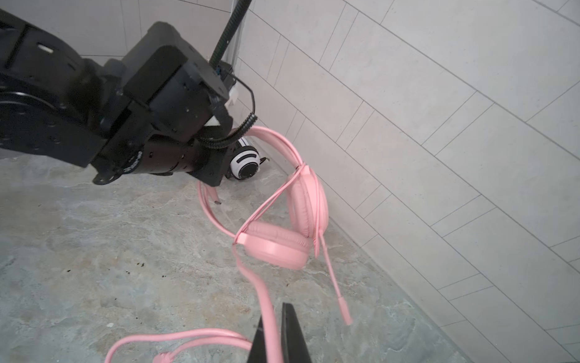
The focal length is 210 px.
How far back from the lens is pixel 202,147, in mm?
Estimated at 263 mm.
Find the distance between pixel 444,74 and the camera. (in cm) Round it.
Pixel 444,74 sits about 47 cm away.
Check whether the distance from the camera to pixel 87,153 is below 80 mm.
no
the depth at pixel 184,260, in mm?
Approximately 438 mm.
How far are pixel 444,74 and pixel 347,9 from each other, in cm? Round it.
Estimated: 26 cm.
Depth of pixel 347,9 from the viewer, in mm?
Around 532 mm.
